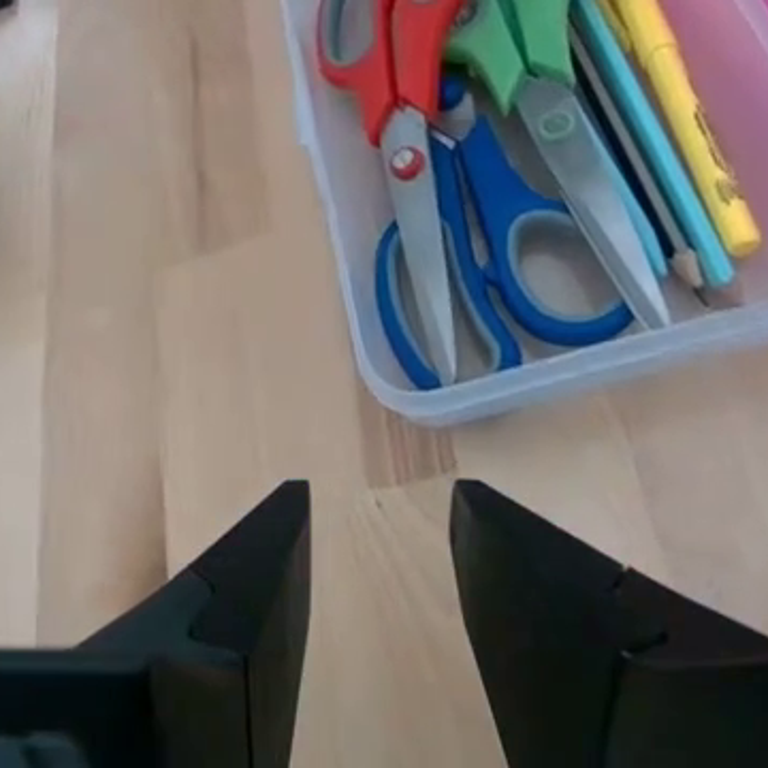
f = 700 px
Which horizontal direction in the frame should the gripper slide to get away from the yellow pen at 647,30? Left
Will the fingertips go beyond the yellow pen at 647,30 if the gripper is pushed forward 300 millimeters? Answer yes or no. Yes
